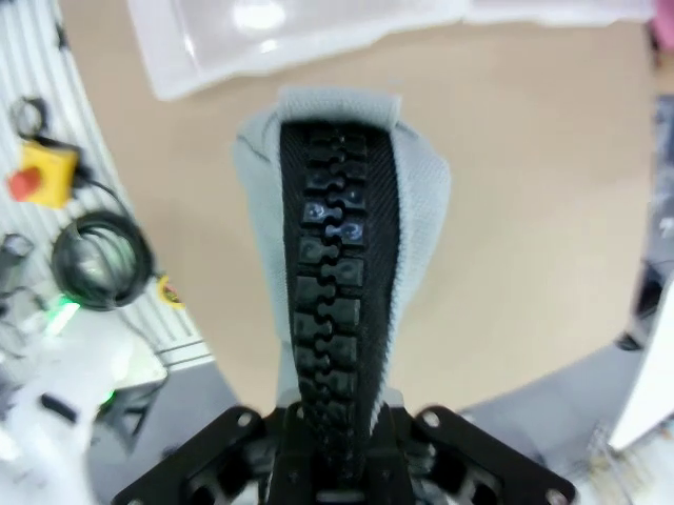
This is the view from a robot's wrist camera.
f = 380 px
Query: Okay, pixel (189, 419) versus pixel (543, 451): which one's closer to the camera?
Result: pixel (189, 419)
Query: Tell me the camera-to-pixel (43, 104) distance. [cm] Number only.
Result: 36.5
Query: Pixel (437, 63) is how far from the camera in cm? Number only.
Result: 29.3
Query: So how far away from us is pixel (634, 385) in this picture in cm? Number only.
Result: 63.9
